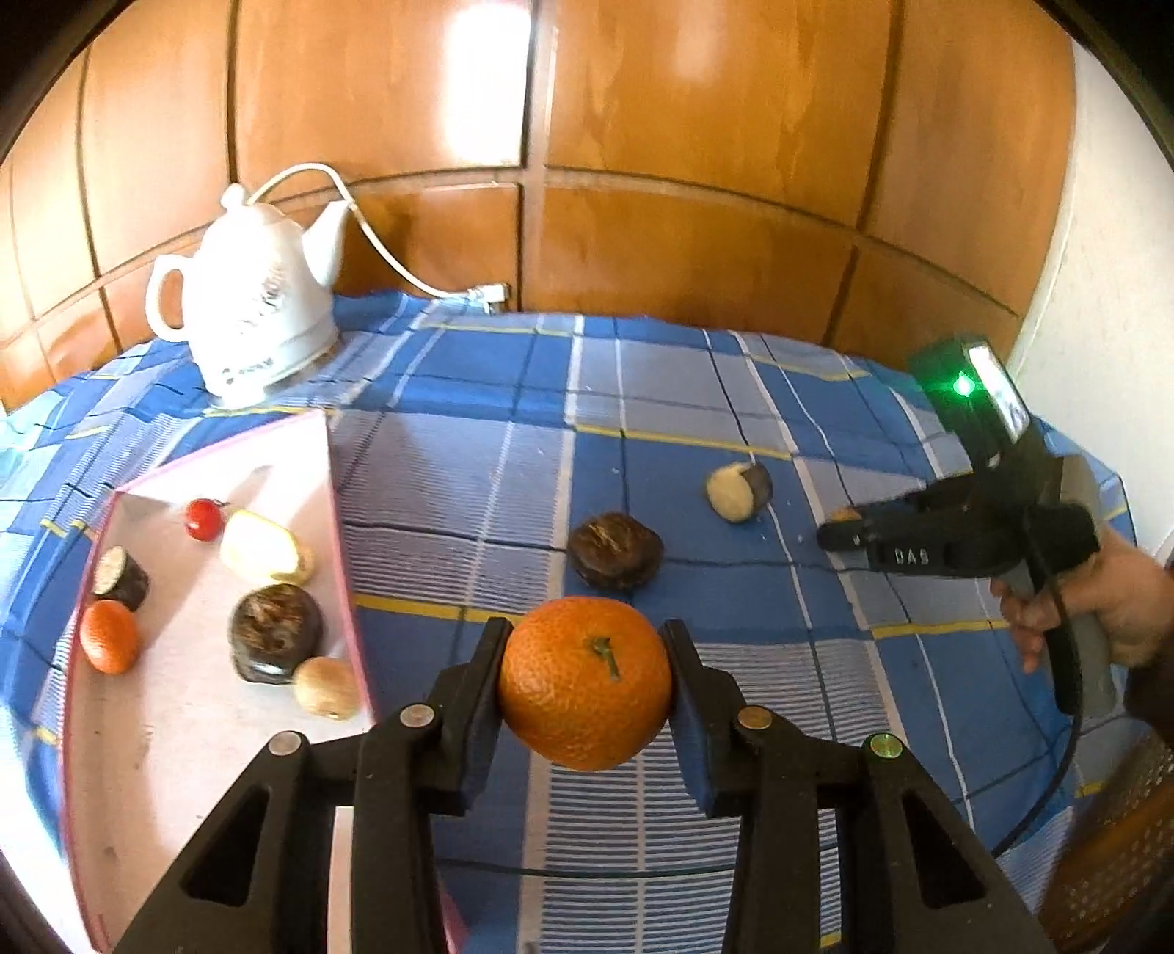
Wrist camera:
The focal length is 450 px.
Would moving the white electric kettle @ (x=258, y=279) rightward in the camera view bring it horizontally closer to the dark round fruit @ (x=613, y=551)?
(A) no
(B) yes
B
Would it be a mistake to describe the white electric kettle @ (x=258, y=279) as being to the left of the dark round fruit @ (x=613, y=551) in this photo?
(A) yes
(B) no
B
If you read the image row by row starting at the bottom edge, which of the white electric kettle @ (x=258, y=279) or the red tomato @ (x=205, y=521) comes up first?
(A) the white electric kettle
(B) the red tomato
B
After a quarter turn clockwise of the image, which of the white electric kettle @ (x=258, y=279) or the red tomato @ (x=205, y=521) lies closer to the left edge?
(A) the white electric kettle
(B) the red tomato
B
